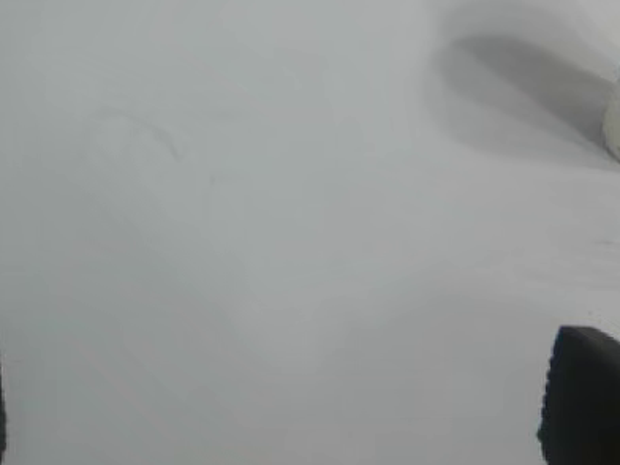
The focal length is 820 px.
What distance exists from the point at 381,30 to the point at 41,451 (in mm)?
317

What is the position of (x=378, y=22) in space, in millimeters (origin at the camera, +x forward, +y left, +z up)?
(520, -44, 134)

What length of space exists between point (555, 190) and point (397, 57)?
0.419ft

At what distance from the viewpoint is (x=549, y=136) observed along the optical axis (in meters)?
0.472

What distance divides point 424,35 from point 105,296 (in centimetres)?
25.8

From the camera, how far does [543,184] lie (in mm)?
453

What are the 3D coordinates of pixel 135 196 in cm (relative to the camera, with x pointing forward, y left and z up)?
(44.2, 9.5, 1.9)

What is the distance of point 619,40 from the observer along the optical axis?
1.692 feet

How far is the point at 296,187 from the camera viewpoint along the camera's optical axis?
44.8 centimetres

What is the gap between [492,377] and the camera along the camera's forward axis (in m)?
0.393

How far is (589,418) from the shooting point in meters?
0.114

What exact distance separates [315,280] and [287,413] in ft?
0.231

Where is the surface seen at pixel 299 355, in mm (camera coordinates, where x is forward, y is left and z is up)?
(396, 5, -59)

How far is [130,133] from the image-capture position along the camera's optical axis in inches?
18.35

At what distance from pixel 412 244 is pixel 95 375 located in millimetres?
172

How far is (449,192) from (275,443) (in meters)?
0.167

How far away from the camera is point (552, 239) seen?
1.424 feet

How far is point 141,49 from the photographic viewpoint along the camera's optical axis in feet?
1.649
